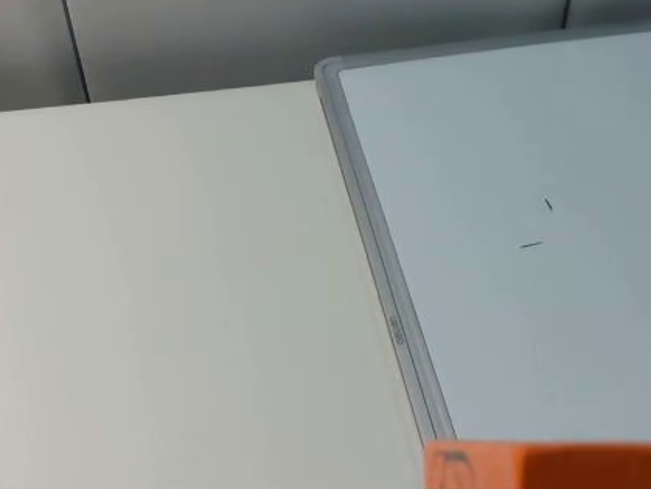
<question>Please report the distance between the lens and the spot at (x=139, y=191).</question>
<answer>~0.667 m</answer>
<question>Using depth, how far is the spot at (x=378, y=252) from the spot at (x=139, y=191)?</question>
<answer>~0.180 m</answer>
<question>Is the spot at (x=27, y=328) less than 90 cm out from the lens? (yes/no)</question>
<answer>yes</answer>
